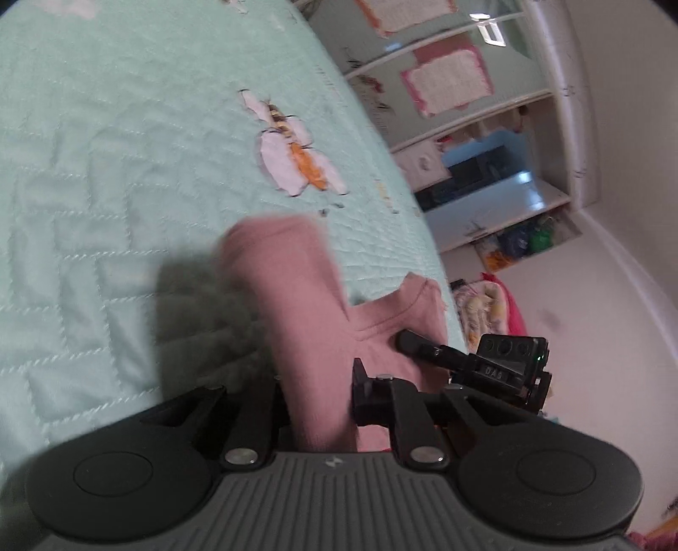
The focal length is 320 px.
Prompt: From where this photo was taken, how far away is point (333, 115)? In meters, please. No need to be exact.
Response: Depth: 0.55 meters.

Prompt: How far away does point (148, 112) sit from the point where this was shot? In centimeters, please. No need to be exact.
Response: Its depth is about 12 centimeters.

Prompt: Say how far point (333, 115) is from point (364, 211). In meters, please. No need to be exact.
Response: Around 0.25 meters, point to point.

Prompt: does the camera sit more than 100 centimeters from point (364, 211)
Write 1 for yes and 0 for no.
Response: 0

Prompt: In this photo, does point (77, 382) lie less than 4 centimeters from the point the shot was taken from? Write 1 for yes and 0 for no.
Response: 0

